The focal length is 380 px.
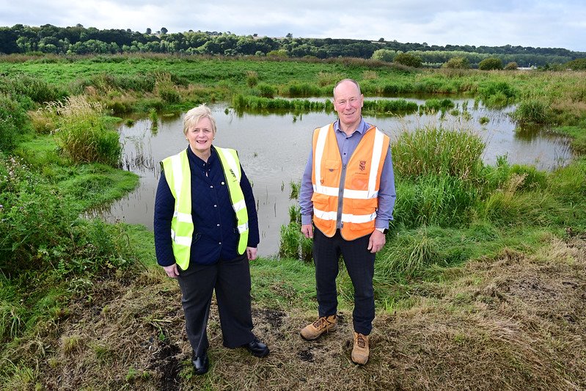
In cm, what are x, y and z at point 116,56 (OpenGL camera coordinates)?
(-1359, 1071, -2917)

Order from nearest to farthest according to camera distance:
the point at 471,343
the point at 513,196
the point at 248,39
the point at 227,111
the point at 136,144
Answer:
the point at 471,343 < the point at 513,196 < the point at 136,144 < the point at 227,111 < the point at 248,39

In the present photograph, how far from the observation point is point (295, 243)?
5.46 m

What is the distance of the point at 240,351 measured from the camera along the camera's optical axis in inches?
117

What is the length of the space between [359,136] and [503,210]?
4.46m

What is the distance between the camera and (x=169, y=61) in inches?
1118

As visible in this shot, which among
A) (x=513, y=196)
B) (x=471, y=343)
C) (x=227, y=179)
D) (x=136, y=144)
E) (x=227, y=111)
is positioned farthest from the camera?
(x=227, y=111)

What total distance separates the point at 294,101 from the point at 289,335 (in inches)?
632

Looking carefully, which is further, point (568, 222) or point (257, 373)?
point (568, 222)

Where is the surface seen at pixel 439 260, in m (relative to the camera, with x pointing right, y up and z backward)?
(1.87, -0.83, -4.80)

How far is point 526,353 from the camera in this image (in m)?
2.90

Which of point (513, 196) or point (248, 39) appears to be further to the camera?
point (248, 39)

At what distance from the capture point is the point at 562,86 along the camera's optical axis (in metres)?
18.6

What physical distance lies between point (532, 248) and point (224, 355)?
4.05 m

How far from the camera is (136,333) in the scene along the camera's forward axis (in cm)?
311

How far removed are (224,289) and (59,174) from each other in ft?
20.5

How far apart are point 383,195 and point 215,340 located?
1.79m

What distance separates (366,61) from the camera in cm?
3481

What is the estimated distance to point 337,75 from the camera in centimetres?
2883

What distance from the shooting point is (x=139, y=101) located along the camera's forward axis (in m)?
16.3

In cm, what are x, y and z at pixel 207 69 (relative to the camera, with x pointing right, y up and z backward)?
(-591, 868, -2600)

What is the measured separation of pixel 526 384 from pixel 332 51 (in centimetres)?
6421

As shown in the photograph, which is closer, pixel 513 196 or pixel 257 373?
pixel 257 373
